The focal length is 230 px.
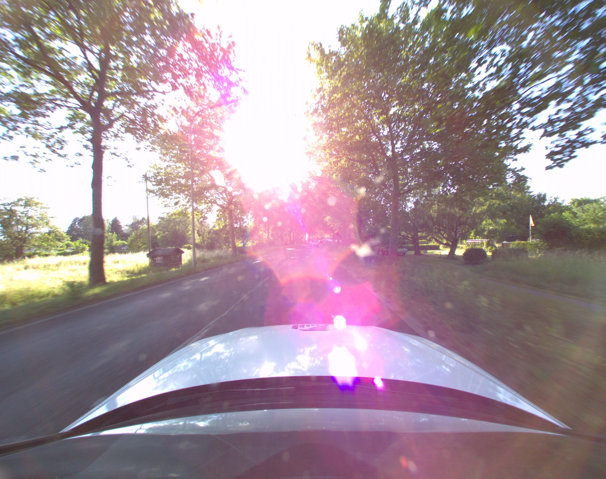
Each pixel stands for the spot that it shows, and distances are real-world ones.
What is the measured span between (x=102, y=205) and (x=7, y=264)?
41486 millimetres

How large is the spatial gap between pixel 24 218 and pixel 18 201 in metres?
4.81

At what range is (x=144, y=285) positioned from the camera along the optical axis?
25.6 feet

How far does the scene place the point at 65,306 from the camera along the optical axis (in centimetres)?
533

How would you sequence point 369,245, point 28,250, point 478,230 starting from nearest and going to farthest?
point 478,230 → point 28,250 → point 369,245

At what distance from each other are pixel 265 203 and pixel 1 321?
24409 millimetres

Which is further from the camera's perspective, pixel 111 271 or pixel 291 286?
pixel 111 271

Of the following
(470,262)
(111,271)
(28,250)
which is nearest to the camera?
(470,262)

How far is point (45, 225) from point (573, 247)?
217 feet

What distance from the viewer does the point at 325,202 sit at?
94.2 ft

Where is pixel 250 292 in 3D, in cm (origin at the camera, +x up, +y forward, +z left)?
(-161, 681, 172)

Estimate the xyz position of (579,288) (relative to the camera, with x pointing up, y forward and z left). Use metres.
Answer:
(-2.16, 9.91, -11.92)

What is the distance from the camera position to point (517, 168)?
1252 cm

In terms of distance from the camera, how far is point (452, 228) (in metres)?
24.7

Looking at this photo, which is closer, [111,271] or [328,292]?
[328,292]

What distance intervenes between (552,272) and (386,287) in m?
12.7

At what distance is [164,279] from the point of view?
8978mm

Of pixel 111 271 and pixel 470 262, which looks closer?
pixel 470 262

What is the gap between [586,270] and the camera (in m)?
11.5

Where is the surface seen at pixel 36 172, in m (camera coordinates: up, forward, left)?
(2.64, 9.22, 11.01)

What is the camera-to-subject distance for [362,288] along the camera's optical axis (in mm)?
7159

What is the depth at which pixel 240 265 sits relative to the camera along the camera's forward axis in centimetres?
1472

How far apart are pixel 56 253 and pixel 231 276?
56861mm
